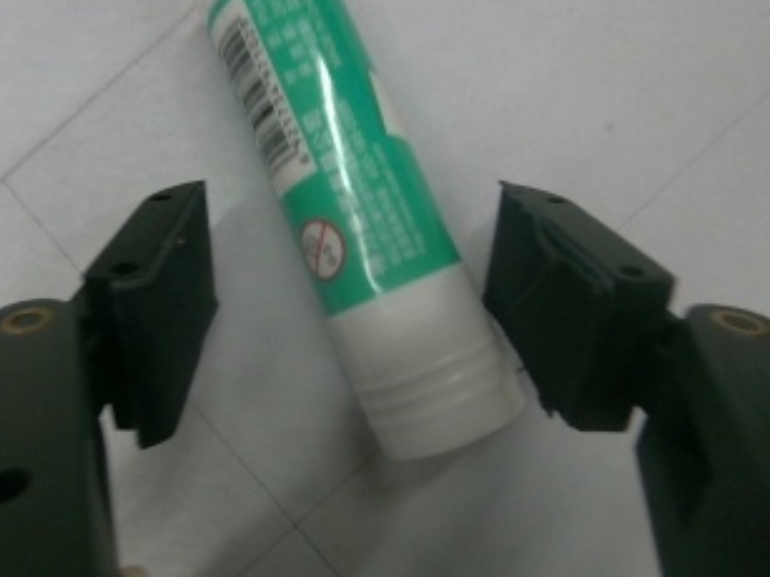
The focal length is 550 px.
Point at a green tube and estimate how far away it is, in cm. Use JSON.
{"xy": [349, 189], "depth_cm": 8.5}
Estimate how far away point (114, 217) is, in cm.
11.1
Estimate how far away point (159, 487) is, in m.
0.106
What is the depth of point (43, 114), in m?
0.113
